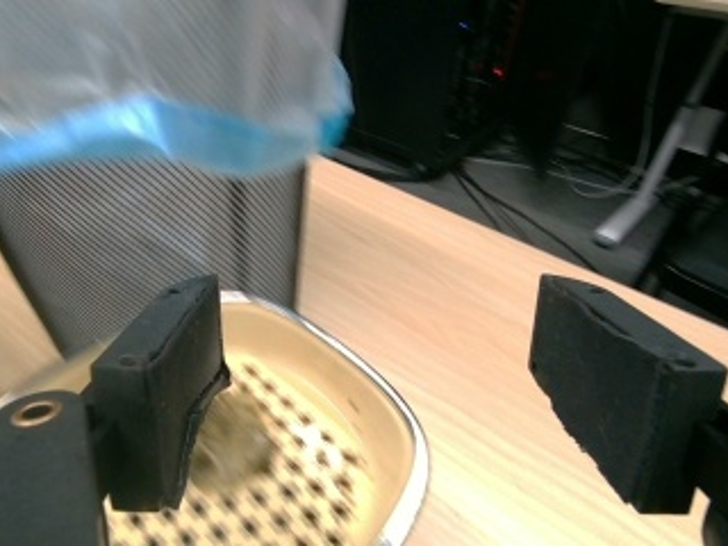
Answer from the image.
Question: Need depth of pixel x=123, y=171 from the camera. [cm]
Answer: 22.0 centimetres

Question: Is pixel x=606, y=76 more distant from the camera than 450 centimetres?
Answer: nope

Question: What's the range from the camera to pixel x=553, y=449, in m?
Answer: 0.338 metres

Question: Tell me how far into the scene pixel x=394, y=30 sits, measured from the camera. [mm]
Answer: 1617 millimetres

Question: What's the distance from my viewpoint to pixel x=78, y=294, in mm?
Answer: 266 millimetres

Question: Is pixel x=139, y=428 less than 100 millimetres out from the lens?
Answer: yep

